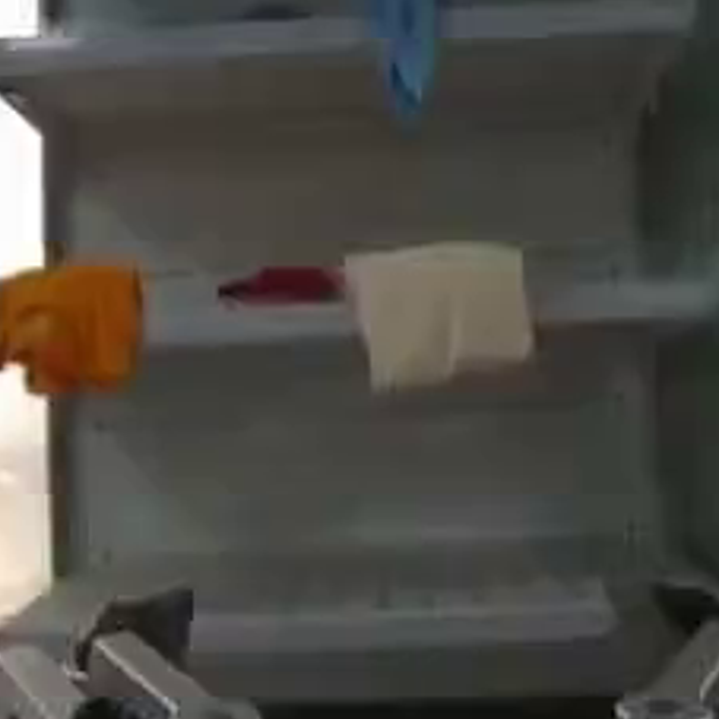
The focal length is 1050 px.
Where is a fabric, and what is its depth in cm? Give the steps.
Position in the image: (438, 296)
Edges: (359, 325), (528, 300)
Span in the image = √((528 - 359)² + (325 - 300)²) = 171 px
Physical span ≈ 19.5 cm
Distance from the camera = focal length × physical span / span in the image = 1050 × 19.5 / 171 = 119.7 cm
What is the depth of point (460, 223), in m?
1.60
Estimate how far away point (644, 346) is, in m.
1.55
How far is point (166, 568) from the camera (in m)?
1.50
